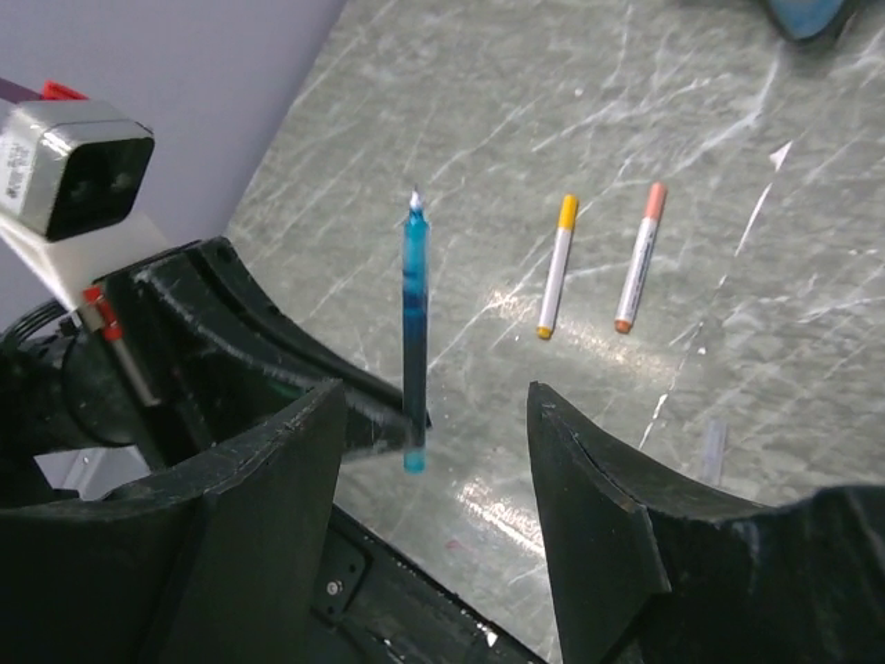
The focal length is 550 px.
Query: Relative to the yellow cap seen at <570, 204>, is a rightward gripper move in the camera view a move away from or toward it?
A) toward B) away from
Result: A) toward
Query: Which way must the camera pan, left or right, for the orange-ended pen seen at <643, 248> to arrive at the middle of the frame?
A) right B) left
Result: A) right
Query: Dragging both straight at the camera, does the yellow cap seen at <570, 204> reach it before the blue pen seen at <416, 235>?
A) yes B) no
Result: B) no
Query: If the yellow cap seen at <570, 204> and the blue pen seen at <416, 235> swapped places, which way would the blue pen seen at <416, 235> have to move across the image, right or left?
A) left B) right
Result: B) right
Query: If the picture were mirrored horizontally, on which side of the orange-ended pen seen at <643, 248> would the blue pen seen at <416, 235> show up, left or right?
A) right B) left
Result: A) right
Query: If the two objects were actually the same size, which would look smaller in the image, the orange-ended pen seen at <643, 248> or the blue pen seen at <416, 235>?
A) the orange-ended pen B) the blue pen
Result: A) the orange-ended pen
